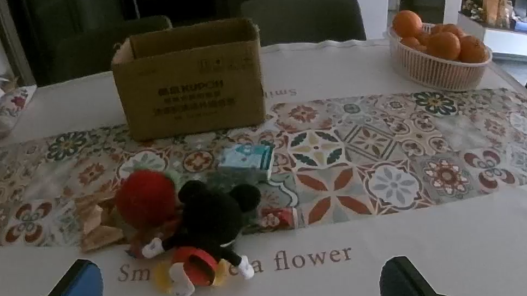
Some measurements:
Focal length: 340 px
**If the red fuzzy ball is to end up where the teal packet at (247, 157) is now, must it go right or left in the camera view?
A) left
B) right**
B) right

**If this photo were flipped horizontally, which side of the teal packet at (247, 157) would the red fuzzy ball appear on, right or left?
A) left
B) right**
B) right

